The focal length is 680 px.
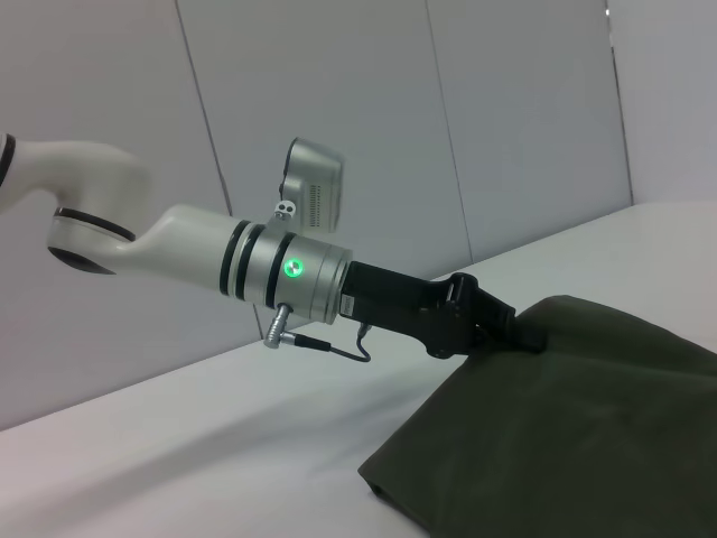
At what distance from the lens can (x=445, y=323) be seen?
517 mm

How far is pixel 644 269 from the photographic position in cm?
85.2

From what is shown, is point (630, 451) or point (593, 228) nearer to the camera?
point (630, 451)

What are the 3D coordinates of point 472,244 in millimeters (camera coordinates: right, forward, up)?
(177, 1124, 43)

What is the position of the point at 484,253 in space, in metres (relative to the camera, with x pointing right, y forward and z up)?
(0.201, 1.140, 0.028)

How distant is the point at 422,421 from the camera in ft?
1.691

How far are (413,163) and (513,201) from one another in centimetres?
21.6

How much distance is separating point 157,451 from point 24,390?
0.259 metres

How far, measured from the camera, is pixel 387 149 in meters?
1.018

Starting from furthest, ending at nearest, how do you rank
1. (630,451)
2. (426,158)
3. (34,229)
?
(426,158), (34,229), (630,451)

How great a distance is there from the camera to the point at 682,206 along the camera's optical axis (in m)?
1.199

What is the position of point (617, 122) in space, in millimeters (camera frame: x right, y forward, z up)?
(462, 1252, 271)

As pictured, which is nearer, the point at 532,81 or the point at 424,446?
the point at 424,446

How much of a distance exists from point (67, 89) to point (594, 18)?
0.880 m

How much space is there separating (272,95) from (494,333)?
52.2 centimetres

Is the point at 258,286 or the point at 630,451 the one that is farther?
the point at 258,286

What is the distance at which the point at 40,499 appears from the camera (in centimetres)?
57.1

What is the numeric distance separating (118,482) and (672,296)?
57.6 cm

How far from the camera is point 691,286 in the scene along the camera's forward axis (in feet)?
2.454

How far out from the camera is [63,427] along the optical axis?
74.4 centimetres

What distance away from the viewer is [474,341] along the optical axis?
0.541 m

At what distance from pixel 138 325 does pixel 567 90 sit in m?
0.814

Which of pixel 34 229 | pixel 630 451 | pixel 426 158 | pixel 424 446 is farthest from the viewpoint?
pixel 426 158
